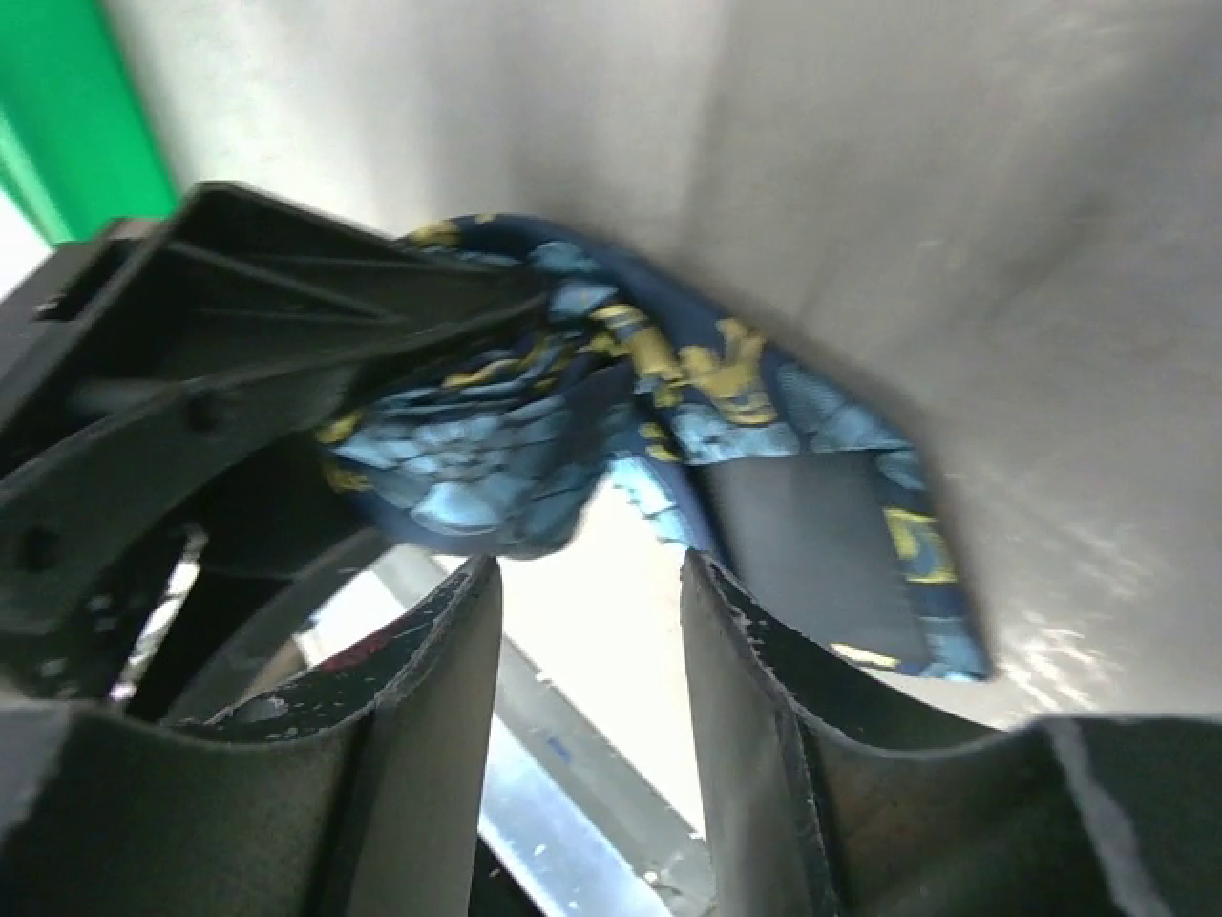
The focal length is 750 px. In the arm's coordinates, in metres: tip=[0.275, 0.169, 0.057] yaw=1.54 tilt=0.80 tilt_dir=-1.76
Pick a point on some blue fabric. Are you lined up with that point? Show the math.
Blue fabric: pixel (638, 386)
Spot straight below the gripper: (724, 466)
Gap right in the picture ≈ -0.020 m
Gap up in the picture ≈ 0.016 m
Picture right, in the arm's axes = (cos(yaw), sin(yaw)) = (cos(1.54), sin(1.54)) = (0.031, 1.000)
Picture up, in the arm's axes = (-sin(yaw), cos(yaw)) = (-1.000, 0.031)
Move = gap right × picture right + gap up × picture up = -0.020 × (0.031, 1.000) + 0.016 × (-1.000, 0.031) = (-0.017, -0.020) m
New position = tip + move = (0.275, 0.169) + (-0.017, -0.020) = (0.258, 0.149) m
Length of the move = √((-0.017)² + (-0.020)²) = 0.026 m
Lined up (within 0.02 m)? 0.026 ≥ 0.02, so no
